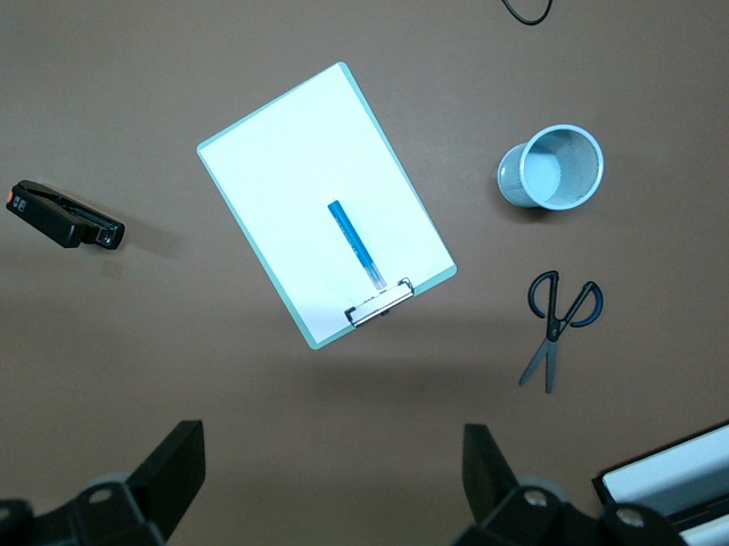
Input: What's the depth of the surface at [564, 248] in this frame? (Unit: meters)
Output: 0.571 m
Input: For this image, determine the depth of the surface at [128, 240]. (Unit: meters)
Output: 0.585 m
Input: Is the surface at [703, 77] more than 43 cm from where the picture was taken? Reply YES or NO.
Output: YES
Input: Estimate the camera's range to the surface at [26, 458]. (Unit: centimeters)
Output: 61.9 cm
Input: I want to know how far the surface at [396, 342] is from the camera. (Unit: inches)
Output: 23.2 in
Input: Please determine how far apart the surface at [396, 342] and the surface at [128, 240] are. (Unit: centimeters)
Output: 38.4 cm
